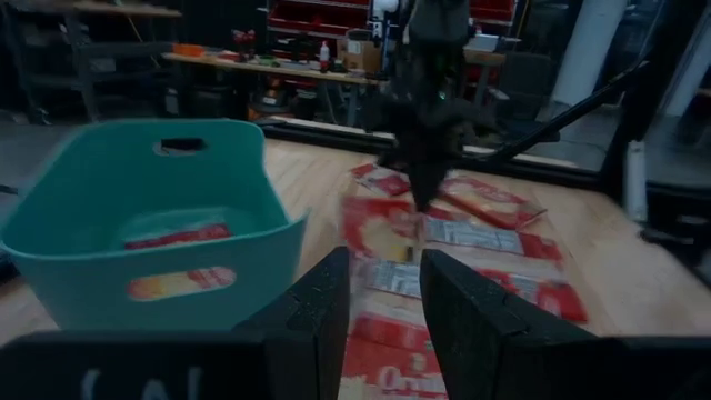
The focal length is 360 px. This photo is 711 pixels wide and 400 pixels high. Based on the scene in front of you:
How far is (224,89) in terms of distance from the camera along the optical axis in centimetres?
304.5

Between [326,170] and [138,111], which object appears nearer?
[326,170]

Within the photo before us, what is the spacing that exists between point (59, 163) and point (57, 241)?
0.218 ft

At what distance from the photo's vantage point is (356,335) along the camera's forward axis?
0.981 feet

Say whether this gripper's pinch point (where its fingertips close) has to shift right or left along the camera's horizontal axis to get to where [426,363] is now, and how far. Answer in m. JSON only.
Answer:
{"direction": "right", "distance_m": 0.043}

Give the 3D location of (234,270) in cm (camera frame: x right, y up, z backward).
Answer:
(-8.5, -4.7, -24.9)

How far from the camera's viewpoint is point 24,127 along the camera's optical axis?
3.318 metres

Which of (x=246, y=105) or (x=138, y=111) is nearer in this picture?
(x=246, y=105)

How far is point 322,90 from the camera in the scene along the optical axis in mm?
3307

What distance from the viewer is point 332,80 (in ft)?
9.482

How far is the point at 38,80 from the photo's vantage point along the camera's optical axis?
3.222 m

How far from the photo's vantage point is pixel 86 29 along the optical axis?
10.982ft

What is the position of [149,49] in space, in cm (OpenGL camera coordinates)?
(-205.9, 152.0, -351.9)

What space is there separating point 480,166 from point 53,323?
0.683 m

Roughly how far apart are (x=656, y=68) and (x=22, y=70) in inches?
173.79

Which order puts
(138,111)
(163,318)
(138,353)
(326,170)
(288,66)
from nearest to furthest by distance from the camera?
(138,353) < (163,318) < (326,170) < (288,66) < (138,111)

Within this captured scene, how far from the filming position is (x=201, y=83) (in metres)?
3.173

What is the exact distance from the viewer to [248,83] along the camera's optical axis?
320.1 cm

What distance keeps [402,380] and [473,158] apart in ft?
1.805

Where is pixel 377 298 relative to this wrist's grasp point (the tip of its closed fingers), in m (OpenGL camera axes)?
(0.009, -0.074, -0.241)

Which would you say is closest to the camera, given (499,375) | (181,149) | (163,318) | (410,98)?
(499,375)

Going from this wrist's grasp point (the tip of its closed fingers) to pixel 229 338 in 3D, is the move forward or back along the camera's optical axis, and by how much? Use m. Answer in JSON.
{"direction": "back", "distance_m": 0.075}

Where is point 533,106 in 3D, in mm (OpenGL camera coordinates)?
(1661, 916, -3372)

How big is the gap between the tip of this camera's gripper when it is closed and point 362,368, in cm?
19.2

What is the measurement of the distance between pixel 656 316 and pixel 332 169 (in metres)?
0.501

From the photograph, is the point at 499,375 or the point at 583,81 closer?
the point at 499,375

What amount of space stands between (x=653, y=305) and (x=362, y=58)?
2.869 m
